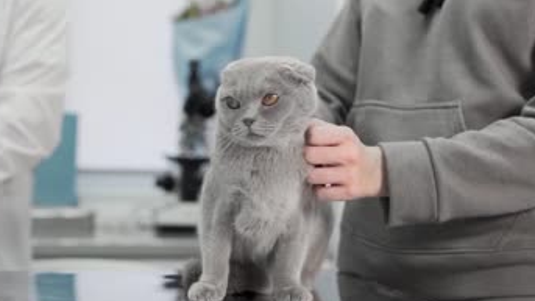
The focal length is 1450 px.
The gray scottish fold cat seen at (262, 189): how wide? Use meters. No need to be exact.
0.2

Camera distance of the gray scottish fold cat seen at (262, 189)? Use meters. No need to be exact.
2.0

